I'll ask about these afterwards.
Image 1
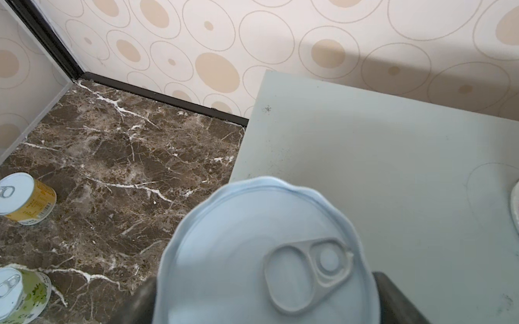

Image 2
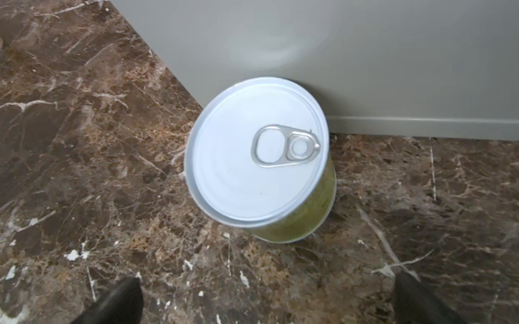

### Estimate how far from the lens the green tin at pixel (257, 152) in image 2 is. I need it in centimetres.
~13 centimeters

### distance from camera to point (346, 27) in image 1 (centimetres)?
~38 centimeters

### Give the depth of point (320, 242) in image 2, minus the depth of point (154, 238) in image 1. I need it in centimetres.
-35 centimeters

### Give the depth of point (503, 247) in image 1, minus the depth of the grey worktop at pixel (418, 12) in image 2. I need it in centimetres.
6 centimeters

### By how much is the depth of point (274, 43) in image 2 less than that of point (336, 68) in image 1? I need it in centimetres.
33 centimeters

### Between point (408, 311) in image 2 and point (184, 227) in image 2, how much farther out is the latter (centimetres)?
~11 centimeters

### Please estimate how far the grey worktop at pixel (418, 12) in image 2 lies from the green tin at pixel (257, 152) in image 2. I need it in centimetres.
~8 centimeters

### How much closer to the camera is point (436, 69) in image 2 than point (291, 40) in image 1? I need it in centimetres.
32 centimeters

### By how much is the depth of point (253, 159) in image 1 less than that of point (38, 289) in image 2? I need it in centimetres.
3 centimeters

